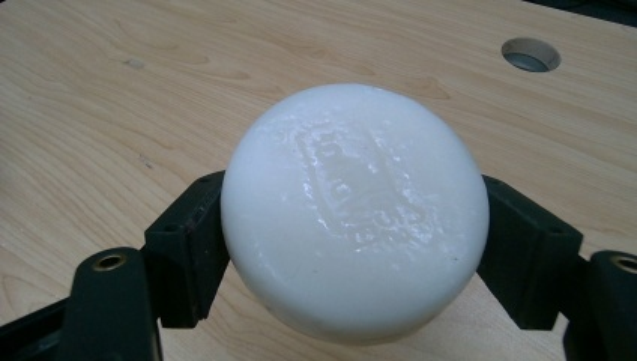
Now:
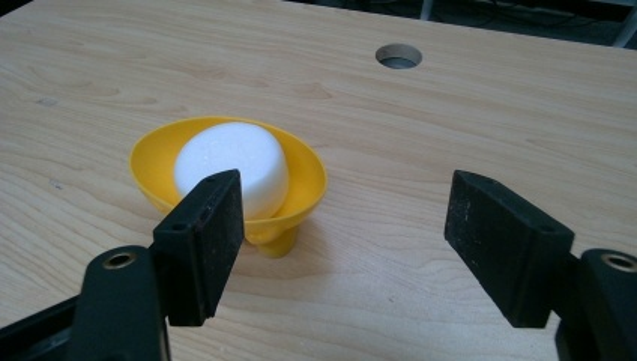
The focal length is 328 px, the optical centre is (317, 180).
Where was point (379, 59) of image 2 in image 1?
[503, 55]
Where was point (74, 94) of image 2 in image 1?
[161, 57]
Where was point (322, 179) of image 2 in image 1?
hidden
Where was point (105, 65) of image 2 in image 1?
[193, 27]
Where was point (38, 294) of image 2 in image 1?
hidden
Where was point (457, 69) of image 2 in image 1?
[606, 81]
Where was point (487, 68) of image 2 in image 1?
out of view
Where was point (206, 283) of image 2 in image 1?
on the gripper
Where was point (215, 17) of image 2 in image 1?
out of view
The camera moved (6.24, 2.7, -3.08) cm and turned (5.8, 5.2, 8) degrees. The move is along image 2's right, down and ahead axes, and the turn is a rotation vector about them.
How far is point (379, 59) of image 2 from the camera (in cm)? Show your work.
Same point in image 1: (503, 55)
Lens distortion: small
Corrected for the turn = (503, 55) rotated by (-5.8, -5.2, -8) degrees = (445, 76)
Disparity in x = 445 − 379 = 66 px
Pixels from centre = 445 − 317 = 128 px
Depth = (focal length × move right − pixels from centre × move ahead) / disparity = (328 × 6.24 − 128 × (-3.08)) / 66 = (2046.72 − (-394.24)) / 66 = 2440.96 / 66 = 37.0 cm
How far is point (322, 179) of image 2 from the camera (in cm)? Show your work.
Same point in image 1: hidden, so can't triangulate
Depth by eye ≈ 18.6 cm
